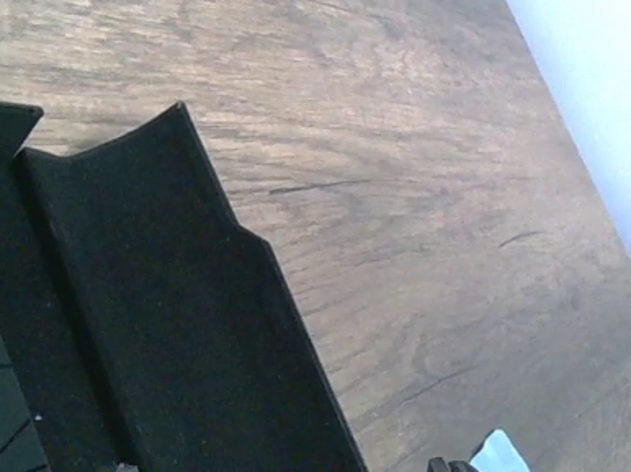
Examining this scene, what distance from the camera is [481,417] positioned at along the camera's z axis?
316 millimetres

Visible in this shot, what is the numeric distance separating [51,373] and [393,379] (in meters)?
0.154

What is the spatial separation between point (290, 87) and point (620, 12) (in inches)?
17.13

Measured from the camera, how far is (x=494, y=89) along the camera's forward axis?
0.511 meters

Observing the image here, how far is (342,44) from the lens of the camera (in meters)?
0.367

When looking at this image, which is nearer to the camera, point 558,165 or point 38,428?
point 38,428

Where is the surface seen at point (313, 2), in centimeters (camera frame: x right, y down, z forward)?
(-0.2, -13.0, 36.3)

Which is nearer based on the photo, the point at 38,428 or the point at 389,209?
the point at 38,428

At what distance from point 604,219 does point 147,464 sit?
1.666 ft

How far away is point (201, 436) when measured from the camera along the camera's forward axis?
18.2 cm

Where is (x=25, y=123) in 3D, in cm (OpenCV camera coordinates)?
(-7.9, -3.1, 17.0)

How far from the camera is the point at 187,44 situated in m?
0.272

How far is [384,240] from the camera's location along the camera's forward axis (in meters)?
0.317

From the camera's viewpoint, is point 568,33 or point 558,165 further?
point 568,33

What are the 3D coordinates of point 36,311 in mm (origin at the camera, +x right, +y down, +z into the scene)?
(-78, 21, 174)

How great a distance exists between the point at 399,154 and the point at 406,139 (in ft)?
0.058

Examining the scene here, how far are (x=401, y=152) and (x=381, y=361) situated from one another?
0.441ft

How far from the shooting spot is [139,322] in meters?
0.186

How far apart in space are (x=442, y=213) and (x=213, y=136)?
0.160 meters

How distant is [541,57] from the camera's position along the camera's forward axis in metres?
0.655

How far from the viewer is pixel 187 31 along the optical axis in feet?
0.903

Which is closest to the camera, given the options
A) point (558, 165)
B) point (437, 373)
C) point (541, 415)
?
point (437, 373)

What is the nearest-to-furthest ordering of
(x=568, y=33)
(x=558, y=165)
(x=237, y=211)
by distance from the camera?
(x=237, y=211)
(x=558, y=165)
(x=568, y=33)
